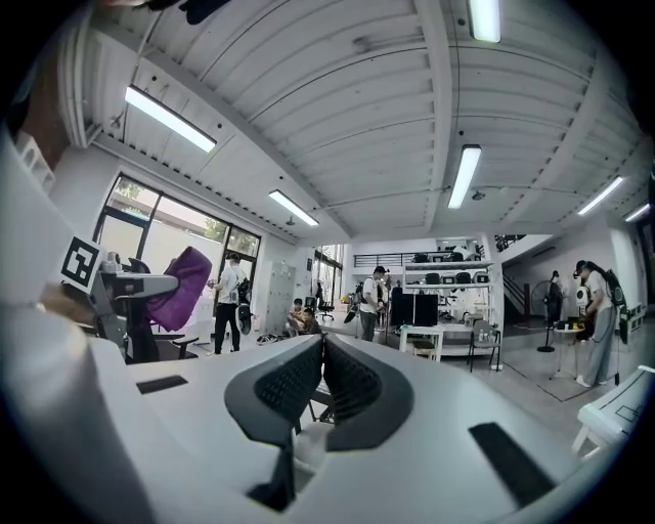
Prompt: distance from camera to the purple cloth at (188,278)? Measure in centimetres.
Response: The depth is 21.6 centimetres.

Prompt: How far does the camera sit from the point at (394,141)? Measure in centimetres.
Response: It's about 147.7 centimetres away.

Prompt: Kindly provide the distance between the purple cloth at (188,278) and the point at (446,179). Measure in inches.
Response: The distance is about 114.4 inches.

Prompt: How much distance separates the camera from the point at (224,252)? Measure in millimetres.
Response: 3280 millimetres, roughly.

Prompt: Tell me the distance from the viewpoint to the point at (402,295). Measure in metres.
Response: Its depth is about 2.125 metres.

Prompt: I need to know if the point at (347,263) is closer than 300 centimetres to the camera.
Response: no

